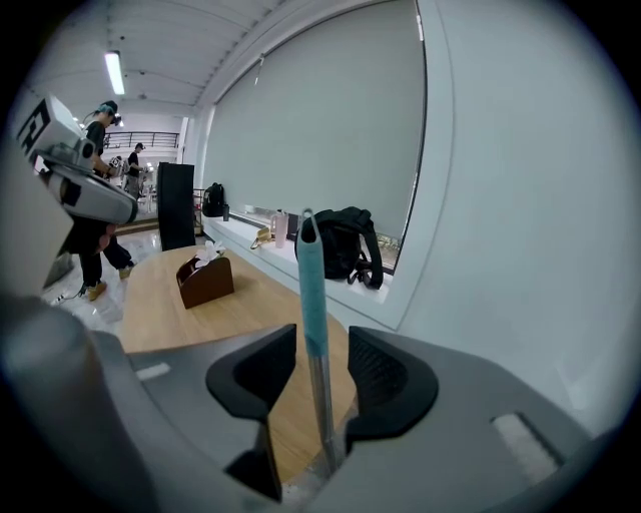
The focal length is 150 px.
Is the broom handle at column 313, row 300 at less than 20 centimetres from the camera?
Yes.
From where the camera sits, does point column 365, row 240 lie nearer than point column 209, row 275?
No.
What depth does the camera see point column 265, row 135 at?
109.7 centimetres.
From where this photo was taken, how far away is point column 318, row 217?
64.3 centimetres.
How far is point column 197, row 173 from where the picture was taken?
222.2 centimetres.
Give the depth of point column 313, row 270 relative to the camera.
9.1 centimetres.
In three-dimensional space, how far apart are the broom handle at column 313, row 300 and point column 265, row 135?
156.4 centimetres.
Quick one: depth of point column 321, row 354?
9.8 centimetres.
